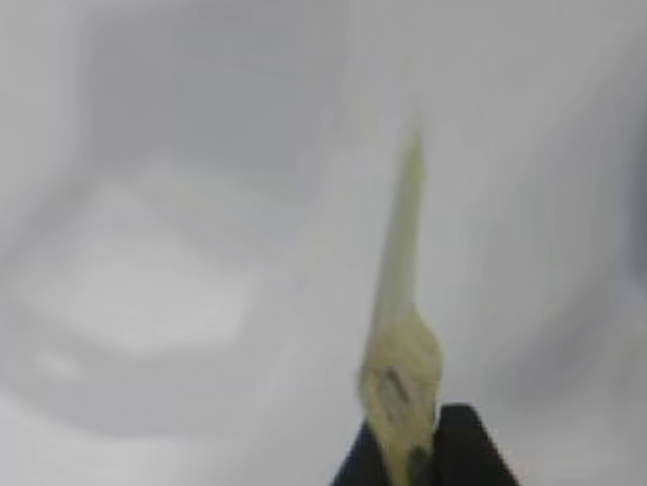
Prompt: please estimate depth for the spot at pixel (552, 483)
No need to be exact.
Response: Roughly 16 centimeters.

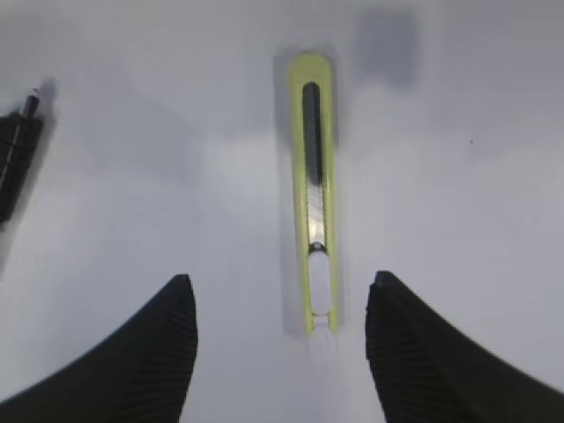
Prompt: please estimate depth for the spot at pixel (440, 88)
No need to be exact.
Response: Roughly 16 centimeters.

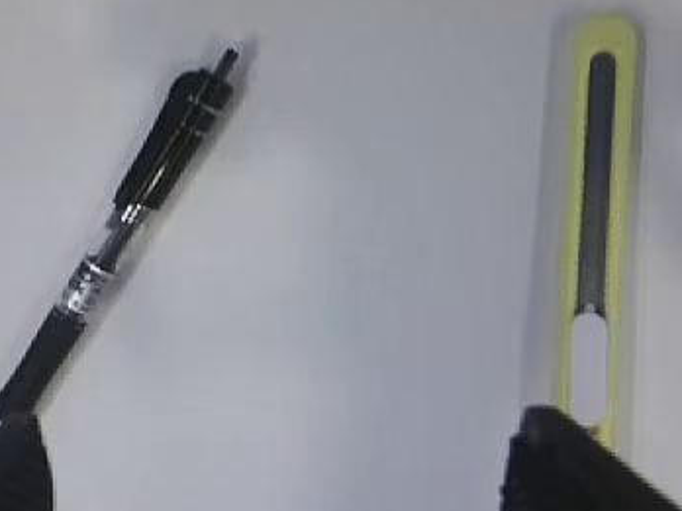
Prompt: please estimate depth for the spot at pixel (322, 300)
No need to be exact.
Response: Roughly 28 centimeters.

